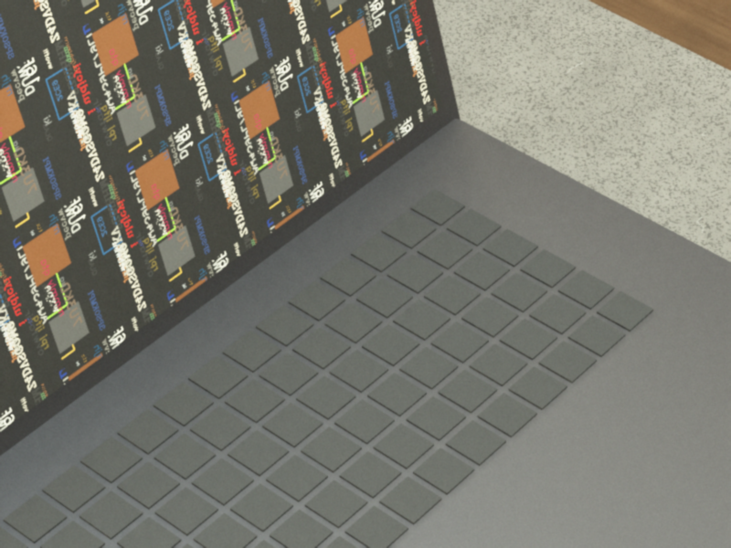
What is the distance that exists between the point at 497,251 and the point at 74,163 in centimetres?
18.5

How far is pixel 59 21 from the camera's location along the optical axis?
80.0 centimetres

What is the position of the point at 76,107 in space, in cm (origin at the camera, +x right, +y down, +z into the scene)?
(-10.5, -6.1, 81.4)

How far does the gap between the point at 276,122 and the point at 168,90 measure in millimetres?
61

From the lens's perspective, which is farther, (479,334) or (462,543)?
(479,334)

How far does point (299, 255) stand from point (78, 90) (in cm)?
13.4

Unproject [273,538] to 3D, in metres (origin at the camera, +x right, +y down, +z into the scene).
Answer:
(-0.032, 0.094, 0.792)

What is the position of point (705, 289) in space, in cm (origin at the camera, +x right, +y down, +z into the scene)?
(13.6, 0.6, 89.3)

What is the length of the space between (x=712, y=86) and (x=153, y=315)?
0.300 metres

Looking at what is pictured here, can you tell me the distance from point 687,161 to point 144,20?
0.878 ft

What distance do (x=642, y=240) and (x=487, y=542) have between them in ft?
0.583

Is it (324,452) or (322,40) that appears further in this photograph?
(322,40)

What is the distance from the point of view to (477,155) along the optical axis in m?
0.953

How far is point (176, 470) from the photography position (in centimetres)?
81.4

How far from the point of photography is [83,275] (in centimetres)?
83.2

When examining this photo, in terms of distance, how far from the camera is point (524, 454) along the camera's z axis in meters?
0.825

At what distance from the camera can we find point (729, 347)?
86.9 centimetres

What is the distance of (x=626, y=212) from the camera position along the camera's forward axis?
0.928 m

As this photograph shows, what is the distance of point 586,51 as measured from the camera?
1030mm

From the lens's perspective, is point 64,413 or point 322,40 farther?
point 322,40

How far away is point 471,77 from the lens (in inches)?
39.93
